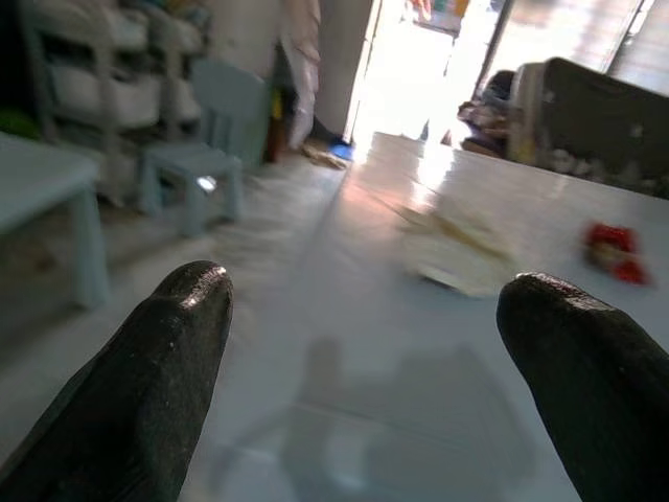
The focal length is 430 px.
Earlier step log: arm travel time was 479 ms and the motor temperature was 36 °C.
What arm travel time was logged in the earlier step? 479 ms
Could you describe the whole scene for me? A gripper with two dark fingers is held over a pale, shiny surface with a crumpled pale item and a small red item on it. To the left are a small light-coloured chair, a matching table and a shelf unit, and bright light pours in through an opening at the back. The picture is rather blurry.
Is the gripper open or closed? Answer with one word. Open
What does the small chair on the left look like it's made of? It looks like it's made of molded plastic.
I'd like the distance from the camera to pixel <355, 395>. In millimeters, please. 217
